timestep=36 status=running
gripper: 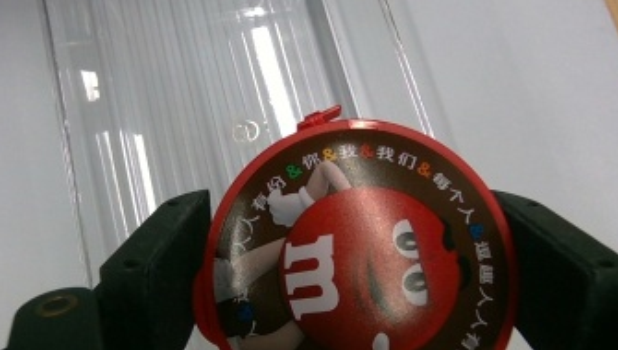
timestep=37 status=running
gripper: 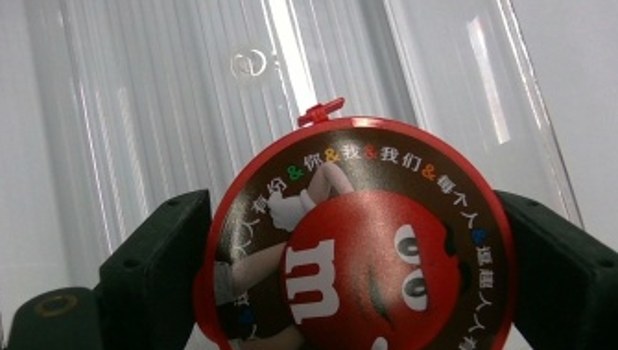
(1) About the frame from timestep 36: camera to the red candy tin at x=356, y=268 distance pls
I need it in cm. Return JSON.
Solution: {"estimate_cm": 7.9}
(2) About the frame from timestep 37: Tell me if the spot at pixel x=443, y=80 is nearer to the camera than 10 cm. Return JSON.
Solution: {"estimate": false}
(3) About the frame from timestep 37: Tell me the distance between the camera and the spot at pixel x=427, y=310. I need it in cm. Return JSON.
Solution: {"estimate_cm": 7.7}
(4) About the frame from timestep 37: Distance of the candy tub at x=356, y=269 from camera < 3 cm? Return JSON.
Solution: {"estimate": false}
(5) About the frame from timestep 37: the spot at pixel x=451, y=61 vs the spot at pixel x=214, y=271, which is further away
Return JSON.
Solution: {"estimate": "spot at pixel x=451, y=61"}
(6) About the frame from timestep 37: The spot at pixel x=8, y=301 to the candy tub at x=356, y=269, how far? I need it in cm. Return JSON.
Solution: {"estimate_cm": 16.2}
